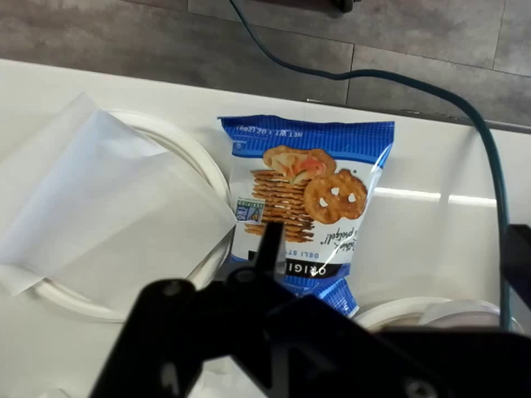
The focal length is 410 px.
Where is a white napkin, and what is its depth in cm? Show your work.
Position in the image: (92, 203)
Edge pixels: (16, 293), (162, 147)
Size in pixels = sqrt((162 - 16)**2 + (293 - 147)**2) = 206 px
Actual size ~ 14.1 cm
Distance = focal length * actual size / size in pixels = 410 * 14.1 / 206 = 28.1 cm
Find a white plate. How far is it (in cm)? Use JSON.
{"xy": [164, 133], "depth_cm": 28.9}
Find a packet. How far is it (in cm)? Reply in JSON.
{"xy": [306, 166], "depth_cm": 28.5}
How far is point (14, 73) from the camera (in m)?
0.268
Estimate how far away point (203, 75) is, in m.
1.103
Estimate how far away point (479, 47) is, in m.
1.224
